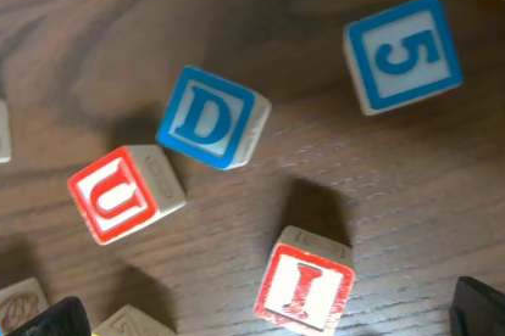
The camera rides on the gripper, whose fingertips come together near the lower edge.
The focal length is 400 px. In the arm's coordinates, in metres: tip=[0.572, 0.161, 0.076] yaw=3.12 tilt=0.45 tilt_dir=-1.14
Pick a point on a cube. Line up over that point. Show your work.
Cube: at (309, 273)
Where the gripper would land: (285, 273)
Offset right in the picture ~ 0.009 m
Offset up in the picture ~ 0.001 m
Picture right, in the arm's axes = (cos(yaw), sin(yaw)) = (cos(3.12), sin(3.12)) = (-1.000, 0.022)
Picture up, in the arm's axes = (-sin(yaw), cos(yaw)) = (-0.022, -1.000)
Move = offset right * picture right + offset up * picture up = 0.009 * (-1.000, 0.022) + 0.001 * (-0.022, -1.000) = (-0.009, -0.001) m
Target = tip + move = (0.572, 0.161) + (-0.009, -0.001) = (0.563, 0.160) m
Distance to move = sqrt((-0.009)**2 + (-0.001)**2) = 0.009 m
Lined up to begin with (within 0.02 m)? 0.009 < 0.02, so yes
